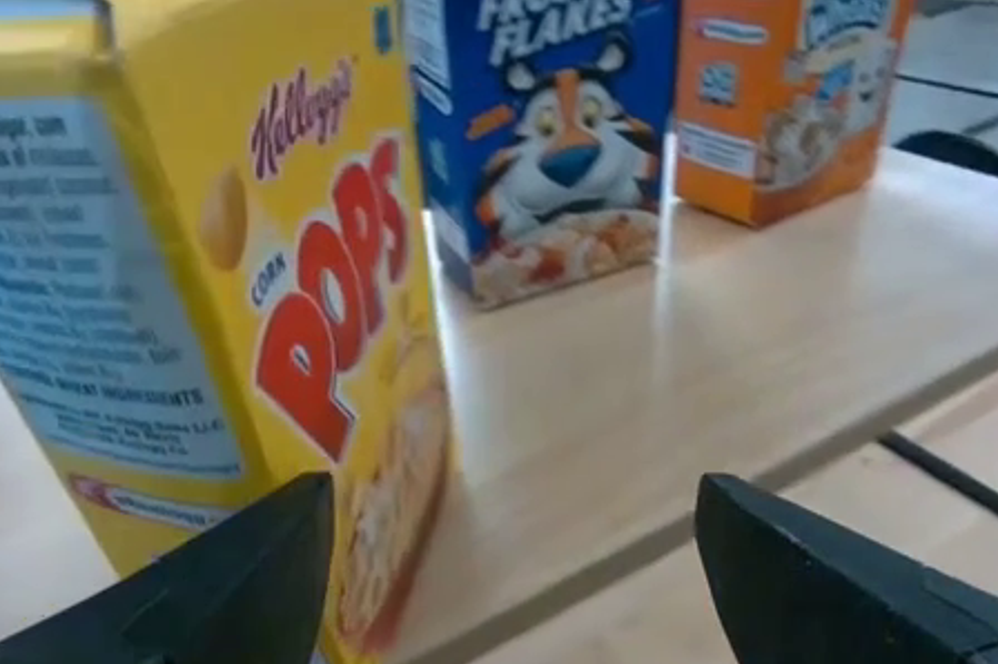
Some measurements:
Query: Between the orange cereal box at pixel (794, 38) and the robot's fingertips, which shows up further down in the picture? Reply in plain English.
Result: The robot's fingertips are further down in the picture.
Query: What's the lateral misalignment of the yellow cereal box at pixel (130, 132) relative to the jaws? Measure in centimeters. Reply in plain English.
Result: Laterally, the yellow cereal box at pixel (130, 132) lies away from the gripper tips by 4 centimeters to the left.
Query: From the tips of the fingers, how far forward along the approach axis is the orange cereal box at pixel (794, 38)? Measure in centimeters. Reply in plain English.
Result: Looking down the gripper's axis, the fingertips are behind the orange cereal box at pixel (794, 38) by 16 centimeters.
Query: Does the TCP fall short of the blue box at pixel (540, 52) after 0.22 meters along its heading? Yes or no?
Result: no
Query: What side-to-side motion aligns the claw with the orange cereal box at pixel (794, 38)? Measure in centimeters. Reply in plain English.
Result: The side offset from the fingertips to the orange cereal box at pixel (794, 38) works out to 10 centimeters to the right.
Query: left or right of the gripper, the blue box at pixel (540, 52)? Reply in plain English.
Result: Relative to my fingers, the blue box at pixel (540, 52) is on my right.
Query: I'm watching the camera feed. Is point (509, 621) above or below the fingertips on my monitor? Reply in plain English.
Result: In the picture, point (509, 621) is below the fingertips.
